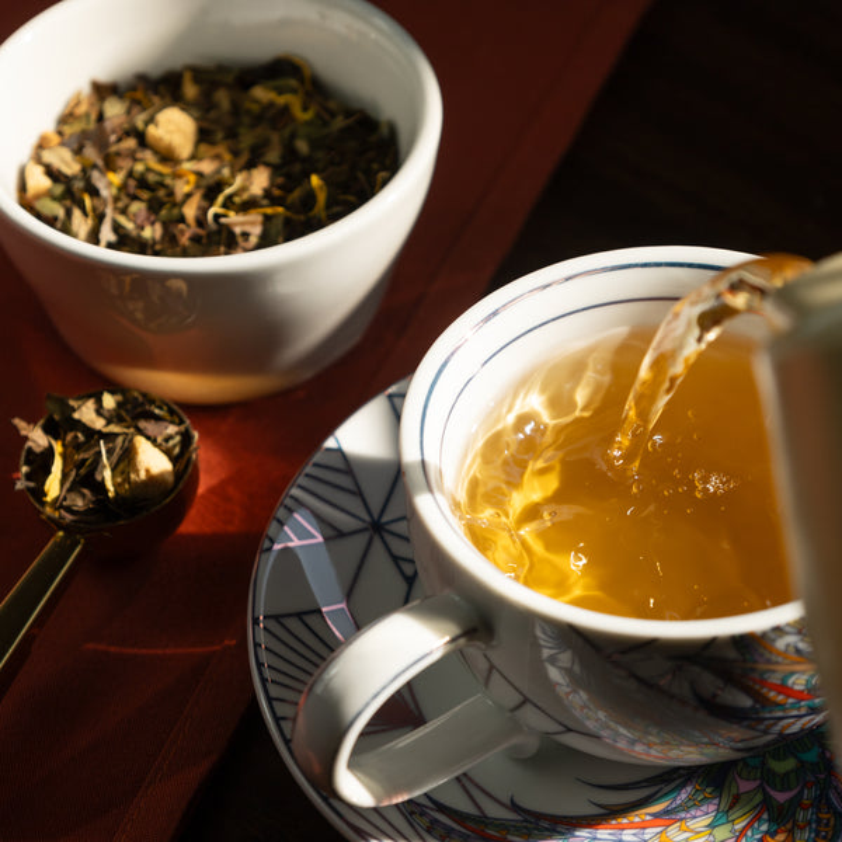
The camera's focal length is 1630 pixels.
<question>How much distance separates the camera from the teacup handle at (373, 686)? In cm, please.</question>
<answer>29.4 cm</answer>
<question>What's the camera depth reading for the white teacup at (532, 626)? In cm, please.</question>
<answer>30.5 cm</answer>
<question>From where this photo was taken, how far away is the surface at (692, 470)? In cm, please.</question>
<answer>38.9 cm</answer>
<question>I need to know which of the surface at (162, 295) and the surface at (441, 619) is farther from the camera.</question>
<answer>the surface at (162, 295)</answer>
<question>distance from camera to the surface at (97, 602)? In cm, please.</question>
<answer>41.3 cm</answer>
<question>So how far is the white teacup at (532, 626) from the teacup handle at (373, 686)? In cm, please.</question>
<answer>3.3 cm</answer>
